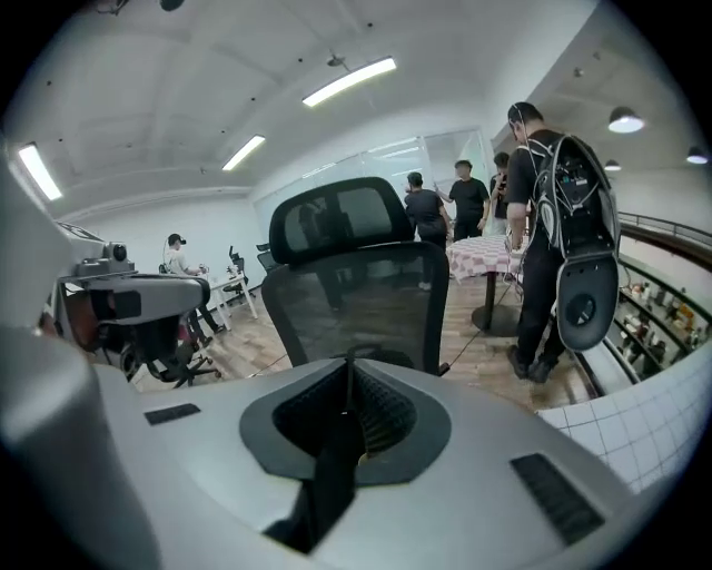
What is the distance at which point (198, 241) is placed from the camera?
10.720 ft

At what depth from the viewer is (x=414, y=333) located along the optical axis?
44.6 centimetres

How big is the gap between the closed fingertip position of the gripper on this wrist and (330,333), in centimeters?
39.6

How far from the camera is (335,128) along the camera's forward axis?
275.6 cm

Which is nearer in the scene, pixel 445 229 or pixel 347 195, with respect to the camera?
pixel 347 195

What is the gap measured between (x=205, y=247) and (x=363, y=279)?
478.5 cm

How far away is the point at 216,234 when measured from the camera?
11.970 feet

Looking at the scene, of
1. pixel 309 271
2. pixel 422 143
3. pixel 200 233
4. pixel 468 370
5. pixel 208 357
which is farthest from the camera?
pixel 200 233

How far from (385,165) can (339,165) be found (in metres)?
0.966

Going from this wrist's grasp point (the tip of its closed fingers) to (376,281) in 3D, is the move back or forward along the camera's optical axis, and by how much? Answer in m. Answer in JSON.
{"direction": "forward", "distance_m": 0.343}

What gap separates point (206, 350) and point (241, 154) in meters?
3.513

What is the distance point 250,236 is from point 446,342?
17.354 feet

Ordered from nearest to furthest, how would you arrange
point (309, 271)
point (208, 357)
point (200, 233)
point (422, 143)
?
point (309, 271), point (208, 357), point (422, 143), point (200, 233)

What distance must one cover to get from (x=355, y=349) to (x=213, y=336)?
3.198 m

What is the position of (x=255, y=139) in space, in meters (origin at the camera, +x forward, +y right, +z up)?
(2.163, -1.642, 2.463)

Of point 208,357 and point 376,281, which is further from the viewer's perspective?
point 208,357

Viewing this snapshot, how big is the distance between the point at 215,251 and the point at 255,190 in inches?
84.33

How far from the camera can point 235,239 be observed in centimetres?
409.8

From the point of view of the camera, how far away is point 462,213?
2.089 meters

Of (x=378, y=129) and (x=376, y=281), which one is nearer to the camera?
(x=376, y=281)

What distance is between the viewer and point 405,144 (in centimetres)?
243.1

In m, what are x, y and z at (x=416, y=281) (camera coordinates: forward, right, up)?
(0.423, 0.173, 0.003)

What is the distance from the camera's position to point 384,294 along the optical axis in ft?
1.476

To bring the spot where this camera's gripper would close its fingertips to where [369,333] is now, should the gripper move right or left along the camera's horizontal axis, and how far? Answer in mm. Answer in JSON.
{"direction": "right", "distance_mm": 63}

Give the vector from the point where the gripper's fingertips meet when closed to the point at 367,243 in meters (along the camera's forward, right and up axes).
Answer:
(0.314, 0.051, 0.152)

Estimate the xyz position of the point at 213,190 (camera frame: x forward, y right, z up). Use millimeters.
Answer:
(3251, -3469, 2308)

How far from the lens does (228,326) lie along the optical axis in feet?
8.368
